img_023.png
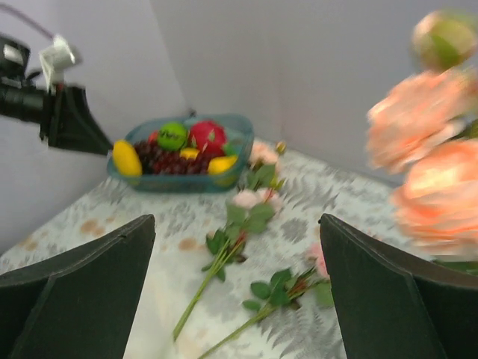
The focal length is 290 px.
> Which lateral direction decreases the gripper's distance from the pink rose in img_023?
right
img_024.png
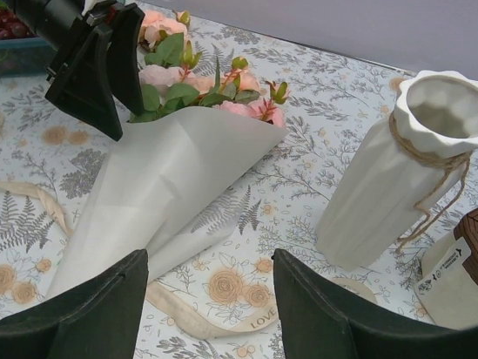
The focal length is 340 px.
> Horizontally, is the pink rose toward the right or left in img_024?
left
